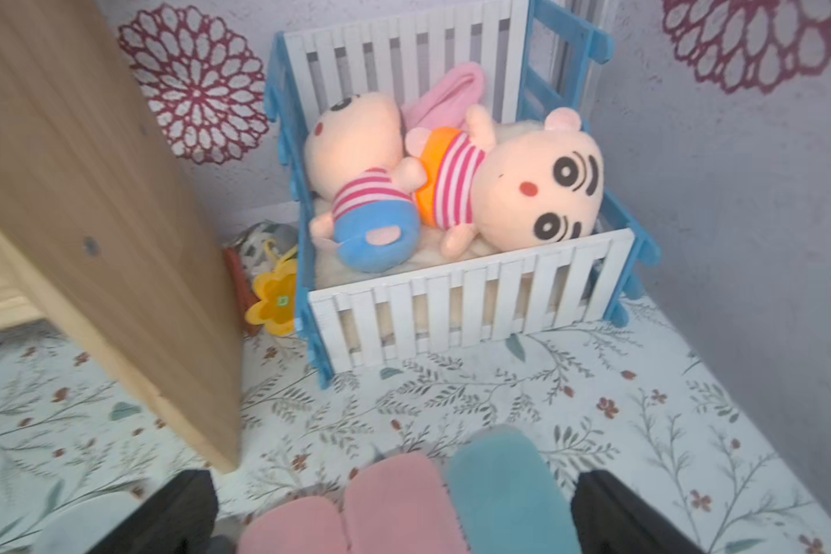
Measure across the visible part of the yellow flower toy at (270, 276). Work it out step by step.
Real span ≈ 9.2 cm
Opposite edges: (269, 333), (272, 239)
Apparent span = √((272 − 269)² + (333 − 239)²) = 94 px
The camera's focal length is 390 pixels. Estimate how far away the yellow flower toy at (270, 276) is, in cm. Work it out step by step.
Distance from the camera = focal length × real span ÷ apparent span = 390 × 9.2 ÷ 94 = 38.2 cm
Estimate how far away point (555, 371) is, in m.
0.358
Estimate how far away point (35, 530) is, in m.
0.312
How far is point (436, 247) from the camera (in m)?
0.389
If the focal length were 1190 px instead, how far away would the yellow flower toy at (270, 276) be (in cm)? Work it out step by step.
Distance from the camera = focal length × real span ÷ apparent span = 1190 × 9.2 ÷ 94 = 116.5 cm
